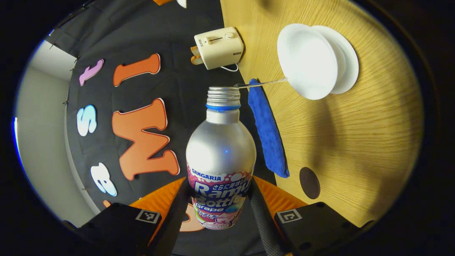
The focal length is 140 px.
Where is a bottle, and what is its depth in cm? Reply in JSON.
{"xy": [221, 150], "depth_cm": 9.5}
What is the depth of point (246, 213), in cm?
48.2
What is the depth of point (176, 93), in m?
0.584
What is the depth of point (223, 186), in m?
0.097
